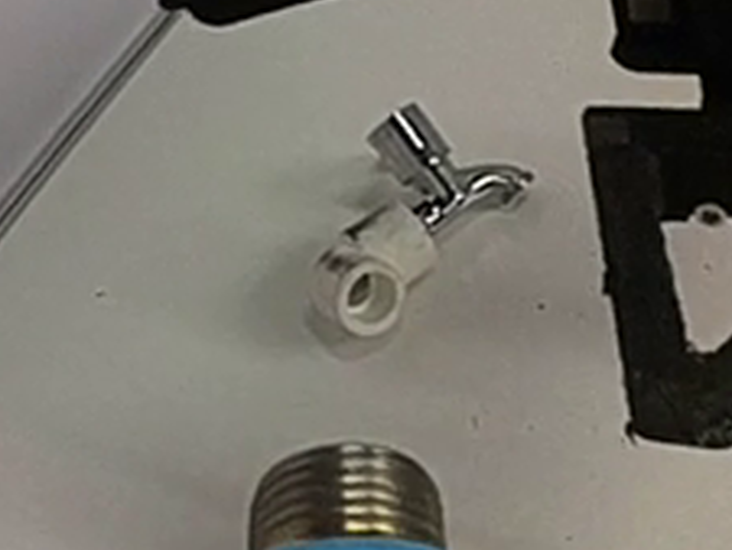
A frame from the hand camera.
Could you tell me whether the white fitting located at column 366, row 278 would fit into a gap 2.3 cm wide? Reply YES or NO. NO
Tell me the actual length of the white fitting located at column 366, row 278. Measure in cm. 6.2
